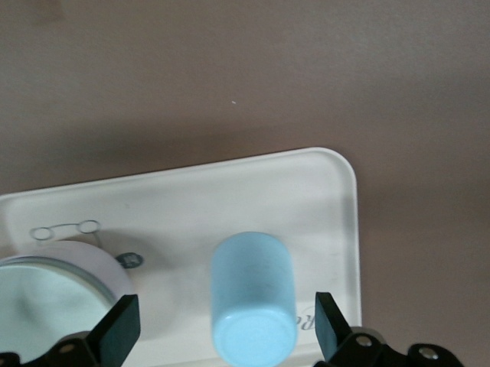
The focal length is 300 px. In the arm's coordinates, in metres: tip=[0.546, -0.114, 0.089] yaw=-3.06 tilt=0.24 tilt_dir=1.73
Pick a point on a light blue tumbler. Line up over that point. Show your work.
Light blue tumbler: at (253, 302)
Going straight down, the gripper lands at: (232, 224)
Error right in the picture ≈ 0.015 m
Error up in the picture ≈ -0.018 m
Picture right, in the arm's axes = (cos(yaw), sin(yaw)) = (cos(-3.06), sin(-3.06)) = (-0.997, -0.082)
Picture up, in the arm's axes = (-sin(yaw), cos(yaw)) = (0.082, -0.997)
Move = error right × picture right + error up × picture up = 0.015 × (-0.997, -0.082) + (-0.018) × (0.082, -0.997) = (-0.016, 0.017) m
New position = tip + move = (0.546, -0.114) + (-0.016, 0.017) = (0.530, -0.097) m
Length of the move = √((-0.016)² + 0.017²) = 0.023 m
Lined up already (within 0.02 m)? 0.023 ≥ 0.02, so no
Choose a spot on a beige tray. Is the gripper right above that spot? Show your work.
Beige tray: at (336, 199)
Going straight down, the gripper lands at: (232, 224)
Error right in the picture ≈ 0.088 m
Error up in the picture ≈ 0.020 m
Picture right, in the arm's axes = (cos(yaw), sin(yaw)) = (cos(-3.06), sin(-3.06)) = (-0.997, -0.082)
Picture up, in the arm's axes = (-sin(yaw), cos(yaw)) = (0.082, -0.997)
Move = error right × picture right + error up × picture up = 0.088 × (-0.997, -0.082) + 0.020 × (0.082, -0.997) = (-0.086, -0.027) m
New position = tip + move = (0.546, -0.114) + (-0.086, -0.027) = (0.460, -0.141) m
Length of the move = √((-0.086)² + (-0.027)²) = 0.090 m
Lined up (within 0.02 m)? 0.090 ≥ 0.02, so no
